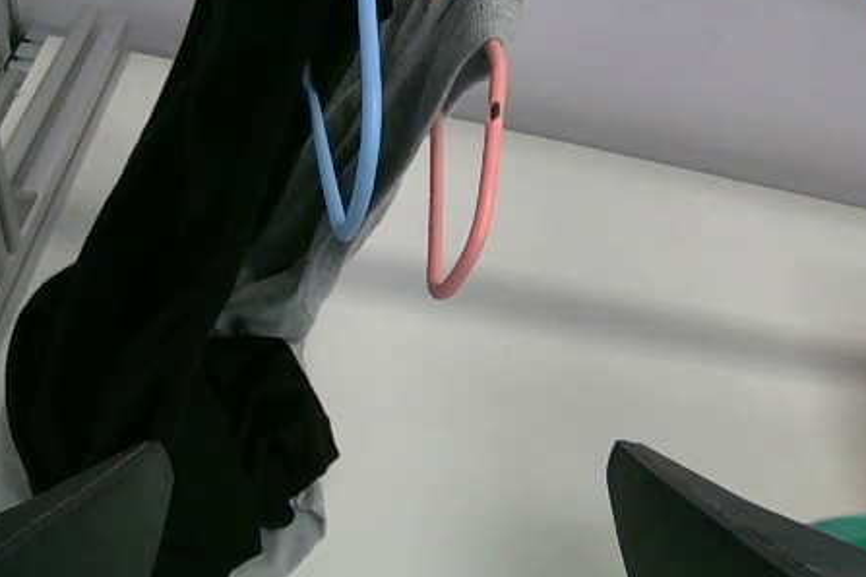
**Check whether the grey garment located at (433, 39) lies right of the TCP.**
Yep.

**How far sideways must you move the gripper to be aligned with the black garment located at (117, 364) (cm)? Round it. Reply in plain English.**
For the black garment located at (117, 364): 12 cm to the left.

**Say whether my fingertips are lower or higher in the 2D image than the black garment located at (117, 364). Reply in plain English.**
In the 2D image, the fingertips appear lower than the black garment located at (117, 364).

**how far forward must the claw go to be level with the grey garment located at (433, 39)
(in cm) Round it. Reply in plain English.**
About 13 cm.

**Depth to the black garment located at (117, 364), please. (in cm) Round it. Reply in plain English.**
Looks like 32 cm.

